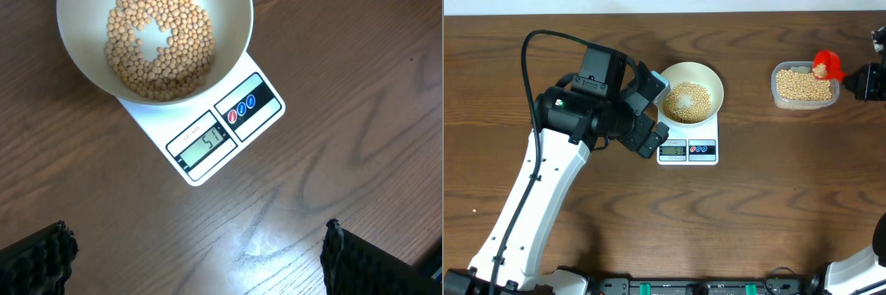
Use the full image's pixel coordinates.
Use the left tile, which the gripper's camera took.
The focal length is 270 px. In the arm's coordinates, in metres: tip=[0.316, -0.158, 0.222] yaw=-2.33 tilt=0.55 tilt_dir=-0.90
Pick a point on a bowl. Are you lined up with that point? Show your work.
Bowl: pixel (85, 66)
Going straight down, the gripper lands at: (183, 191)
Offset right in the image: about -0.089 m
Offset up in the image: about 0.114 m
Image right, in the arm's axes = (cos(yaw), sin(yaw)) = (cos(-2.33), sin(-2.33)) = (-0.688, -0.725)
Image up, in the arm's axes = (-sin(yaw), cos(yaw)) = (0.725, -0.688)
Move = offset right * image right + offset up * image up = -0.089 * (-0.688, -0.725) + 0.114 * (0.725, -0.688) = (0.144, -0.014) m
Goal = tip + move = (0.316, -0.158) + (0.144, -0.014) = (0.460, -0.172) m
Length of the move = sqrt(0.144^2 + (-0.014)^2) = 0.145 m
Lined up (within 0.02 m)? 0.145 >= 0.02, so no
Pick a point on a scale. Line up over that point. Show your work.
Scale: pixel (207, 139)
Going straight down, the gripper lands at: (183, 191)
Offset right in the image: about 0.026 m
Offset up in the image: about 0.062 m
Image right, in the arm's axes = (cos(yaw), sin(yaw)) = (cos(-2.33), sin(-2.33)) = (-0.688, -0.725)
Image up, in the arm's axes = (-sin(yaw), cos(yaw)) = (0.725, -0.688)
Move = offset right * image right + offset up * image up = 0.026 * (-0.688, -0.725) + 0.062 * (0.725, -0.688) = (0.027, -0.062) m
Goal = tip + move = (0.316, -0.158) + (0.027, -0.062) = (0.343, -0.220) m
Length of the move = sqrt(0.027^2 + (-0.062)^2) = 0.068 m
Lined up to begin with (within 0.02 m)? 0.068 >= 0.02, so no
